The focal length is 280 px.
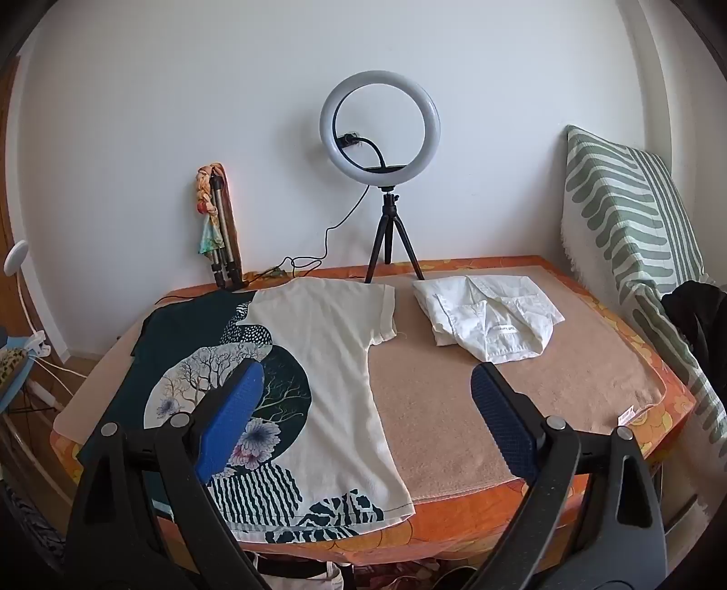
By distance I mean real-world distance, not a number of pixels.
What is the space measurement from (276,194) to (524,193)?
2.183 ft

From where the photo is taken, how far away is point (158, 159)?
56.7cm

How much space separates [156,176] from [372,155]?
618 millimetres

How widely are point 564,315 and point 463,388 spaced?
0.969 ft

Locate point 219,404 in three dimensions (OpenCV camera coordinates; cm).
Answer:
(-4.6, 3.8, 7.4)

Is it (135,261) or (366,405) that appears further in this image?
(135,261)

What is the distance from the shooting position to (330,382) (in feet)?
1.187

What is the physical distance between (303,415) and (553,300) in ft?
1.730

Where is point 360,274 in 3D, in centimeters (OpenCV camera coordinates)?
(-1.0, -2.8, 68.6)

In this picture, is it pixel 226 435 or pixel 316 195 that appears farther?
pixel 316 195

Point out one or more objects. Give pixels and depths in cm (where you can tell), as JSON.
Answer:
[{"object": "folded white shirt", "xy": [490, 318], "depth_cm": 41.1}, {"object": "doll", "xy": [209, 213], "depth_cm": 58.2}, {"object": "striped cushion", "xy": [636, 226]}, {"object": "T-shirt", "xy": [318, 362], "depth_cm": 40.0}, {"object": "beige mat", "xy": [431, 416], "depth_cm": 29.7}, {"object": "ring light", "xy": [379, 126]}]

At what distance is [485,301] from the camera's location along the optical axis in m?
0.448

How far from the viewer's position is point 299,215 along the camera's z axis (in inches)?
26.60

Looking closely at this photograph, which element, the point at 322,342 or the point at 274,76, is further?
the point at 274,76

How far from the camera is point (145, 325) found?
52.1cm

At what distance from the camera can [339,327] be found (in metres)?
0.477

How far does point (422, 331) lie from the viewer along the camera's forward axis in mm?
450

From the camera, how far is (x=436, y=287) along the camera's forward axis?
484 millimetres
